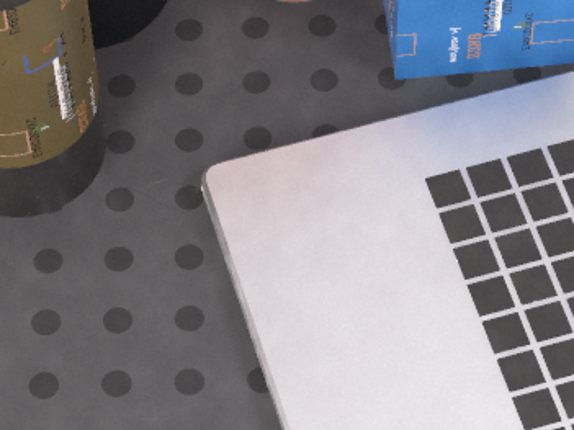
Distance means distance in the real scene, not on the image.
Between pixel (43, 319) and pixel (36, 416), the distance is two inches.
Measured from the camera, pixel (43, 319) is forty-two inches away.
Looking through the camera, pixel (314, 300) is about forty-two inches away.
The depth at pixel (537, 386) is forty-one inches.
